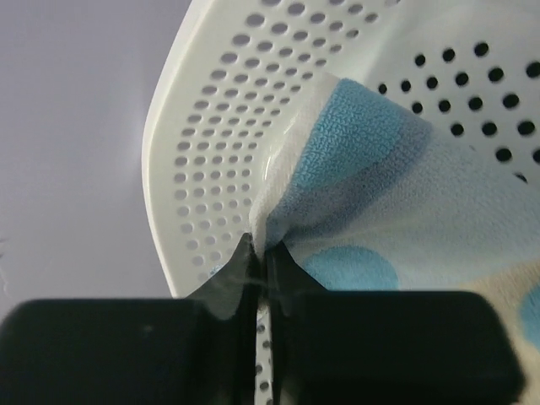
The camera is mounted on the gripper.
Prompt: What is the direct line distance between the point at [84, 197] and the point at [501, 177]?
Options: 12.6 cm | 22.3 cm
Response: 22.3 cm

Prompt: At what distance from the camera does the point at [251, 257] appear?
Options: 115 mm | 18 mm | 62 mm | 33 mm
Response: 115 mm

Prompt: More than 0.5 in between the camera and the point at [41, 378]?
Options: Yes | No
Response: Yes

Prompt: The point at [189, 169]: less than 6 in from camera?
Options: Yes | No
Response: No

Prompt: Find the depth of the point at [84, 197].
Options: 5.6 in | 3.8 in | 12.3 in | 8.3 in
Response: 8.3 in

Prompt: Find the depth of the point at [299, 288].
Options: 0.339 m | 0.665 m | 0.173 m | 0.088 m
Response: 0.088 m

